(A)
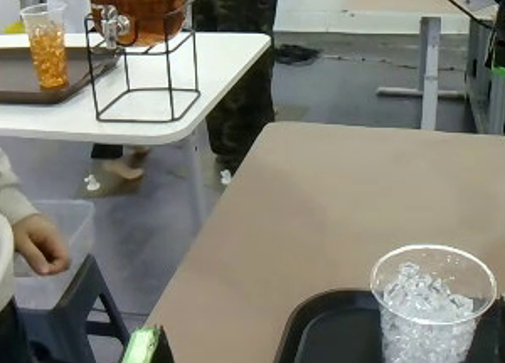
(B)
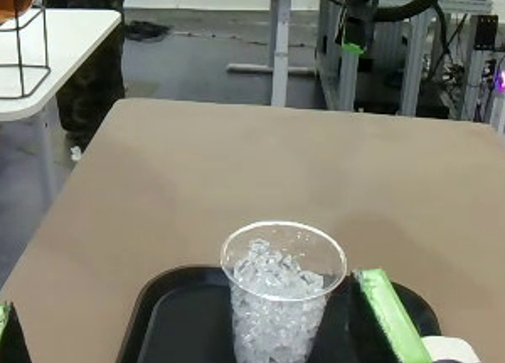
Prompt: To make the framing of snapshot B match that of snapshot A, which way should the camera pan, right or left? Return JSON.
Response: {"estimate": "left"}

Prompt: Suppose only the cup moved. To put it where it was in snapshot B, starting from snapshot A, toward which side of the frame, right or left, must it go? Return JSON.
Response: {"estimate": "left"}

